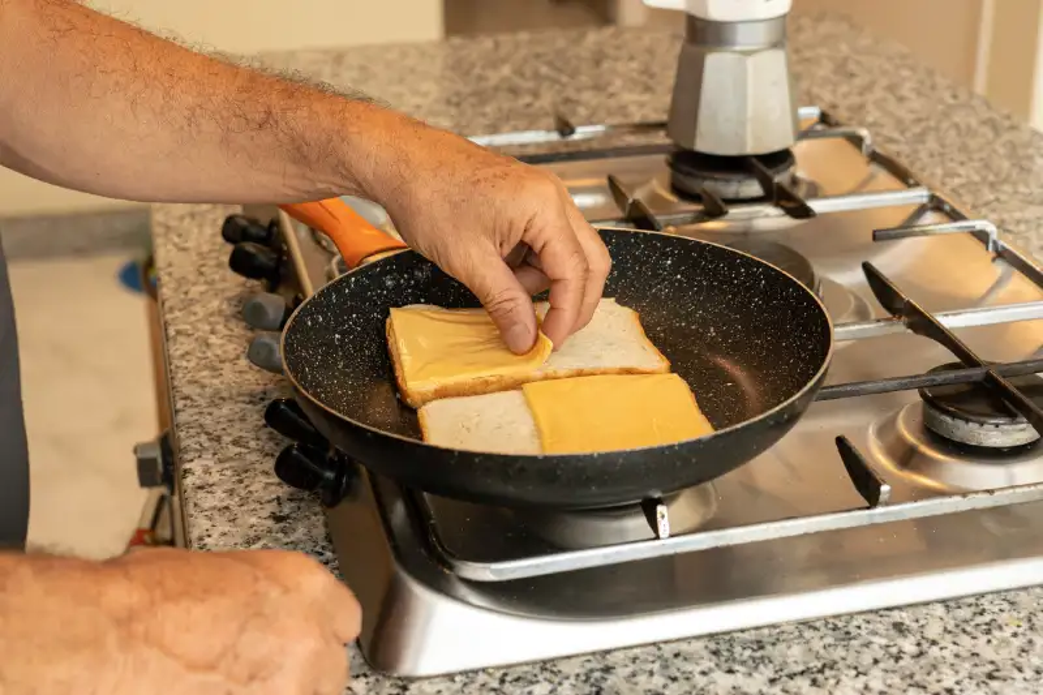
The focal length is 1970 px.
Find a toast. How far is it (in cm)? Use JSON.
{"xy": [567, 416], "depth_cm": 95.4}
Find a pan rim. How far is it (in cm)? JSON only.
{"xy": [561, 457], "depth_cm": 84.8}
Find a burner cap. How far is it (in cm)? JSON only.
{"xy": [725, 174], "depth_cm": 128.9}
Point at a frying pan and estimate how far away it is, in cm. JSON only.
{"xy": [677, 308], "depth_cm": 111.1}
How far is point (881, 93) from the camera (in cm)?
154.1
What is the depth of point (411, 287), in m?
1.101
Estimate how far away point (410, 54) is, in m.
1.664
